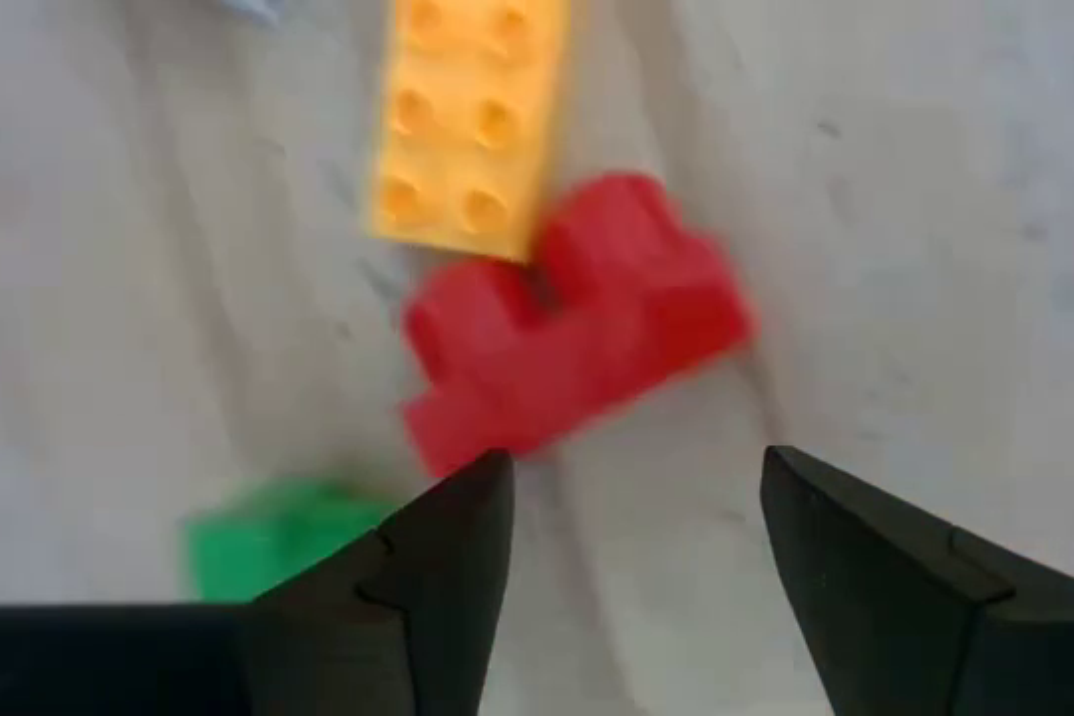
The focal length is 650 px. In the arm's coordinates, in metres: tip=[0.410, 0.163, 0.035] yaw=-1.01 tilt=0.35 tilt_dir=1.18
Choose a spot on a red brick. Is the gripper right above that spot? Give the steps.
Red brick: pixel (571, 319)
Where the gripper would land: (652, 439)
Gap right in the picture ~ -0.012 m
Gap up in the picture ~ 0.025 m
Picture right, in the arm's axes = (cos(yaw), sin(yaw)) = (cos(-1.01), sin(-1.01)) = (0.532, -0.847)
Picture up, in the arm's axes = (-sin(yaw), cos(yaw)) = (0.847, 0.532)
Move = gap right * picture right + gap up * picture up = -0.012 * (0.532, -0.847) + 0.025 * (0.847, 0.532) = (0.015, 0.023) m
Goal = tip + move = (0.410, 0.163) + (0.015, 0.023) = (0.425, 0.186) m
Length of the move = sqrt(0.015**2 + 0.023**2) = 0.027 m
Lined up (within 0.02 m)? 0.027 >= 0.02, so no
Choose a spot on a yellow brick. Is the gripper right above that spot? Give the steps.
Yellow brick: pixel (468, 122)
Where the gripper would land: (652, 439)
Gap right in the picture ~ -0.032 m
Gap up in the picture ~ 0.062 m
Picture right, in the arm's axes = (cos(yaw), sin(yaw)) = (cos(-1.01), sin(-1.01)) = (0.532, -0.847)
Picture up, in the arm's axes = (-sin(yaw), cos(yaw)) = (0.847, 0.532)
Move = gap right * picture right + gap up * picture up = -0.032 * (0.532, -0.847) + 0.062 * (0.847, 0.532) = (0.035, 0.060) m
Goal = tip + move = (0.410, 0.163) + (0.035, 0.060) = (0.445, 0.223) m
Length of the move = sqrt(0.035**2 + 0.060**2) = 0.069 m
Lined up (within 0.02 m)? 0.069 >= 0.02, so no
